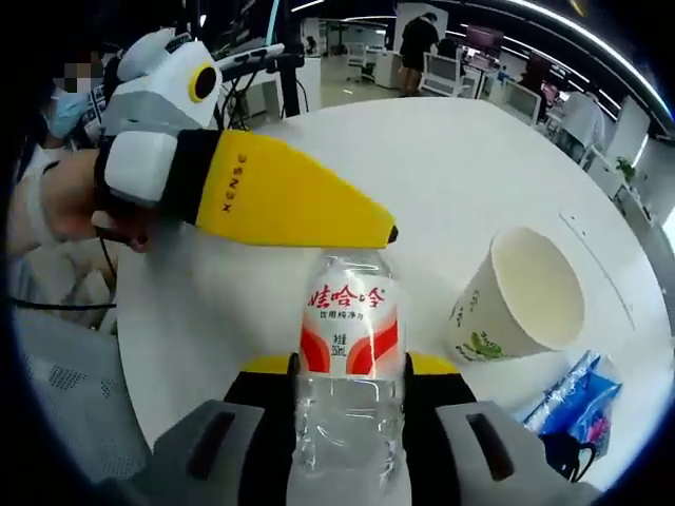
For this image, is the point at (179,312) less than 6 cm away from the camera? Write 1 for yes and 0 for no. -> 0
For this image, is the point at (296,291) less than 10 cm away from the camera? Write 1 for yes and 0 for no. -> 0
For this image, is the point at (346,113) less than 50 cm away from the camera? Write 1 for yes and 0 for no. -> 1
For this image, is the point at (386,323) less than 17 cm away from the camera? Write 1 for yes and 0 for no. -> 1
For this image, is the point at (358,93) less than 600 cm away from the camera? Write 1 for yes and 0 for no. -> 1
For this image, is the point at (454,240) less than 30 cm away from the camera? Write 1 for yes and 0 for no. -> 1
